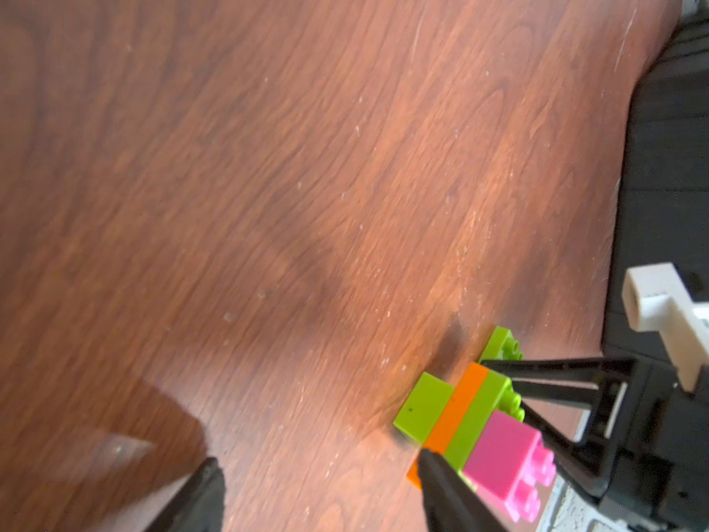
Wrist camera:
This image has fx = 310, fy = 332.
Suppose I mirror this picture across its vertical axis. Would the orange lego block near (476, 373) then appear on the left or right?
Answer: left
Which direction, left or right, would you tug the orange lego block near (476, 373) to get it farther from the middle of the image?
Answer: right
